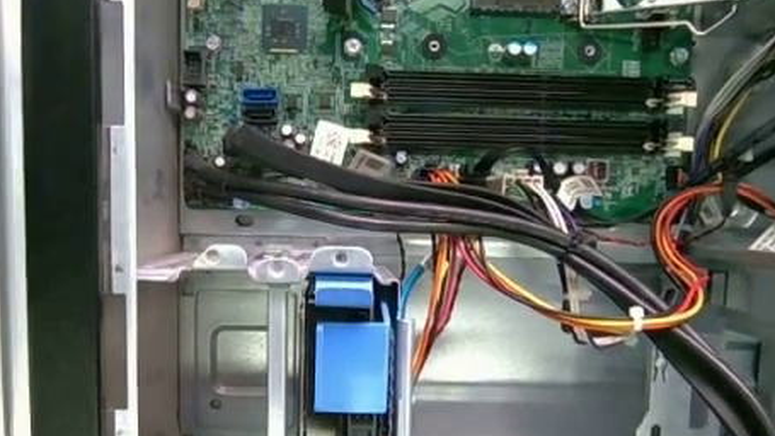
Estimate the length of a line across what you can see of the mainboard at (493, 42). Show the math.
True size ≈ 24.3 cm
Endpoints: (185, 39), (692, 44)
Size in pixels = sqrt((692 - 185)^2 + (44 - 39)^2) = 507 px
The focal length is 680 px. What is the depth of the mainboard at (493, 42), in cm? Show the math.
Depth = focal length * true size / size in pixels = 680 * 24.3 / 507 = 32.6 cm
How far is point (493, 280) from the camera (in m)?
0.27
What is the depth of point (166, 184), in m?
0.30
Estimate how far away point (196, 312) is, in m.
0.35
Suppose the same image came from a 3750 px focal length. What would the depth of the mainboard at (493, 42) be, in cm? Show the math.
Depth = focal length * true size / size in pixels = 3750 * 24.3 / 507 = 179.7 cm
